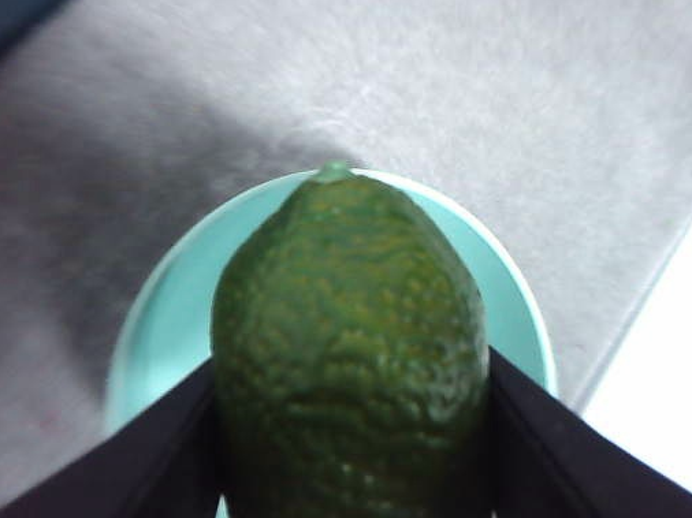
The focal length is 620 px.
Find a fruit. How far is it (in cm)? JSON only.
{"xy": [350, 360], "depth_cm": 9.6}
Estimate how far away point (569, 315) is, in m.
0.25
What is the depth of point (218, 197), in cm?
21.9
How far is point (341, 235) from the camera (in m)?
0.11
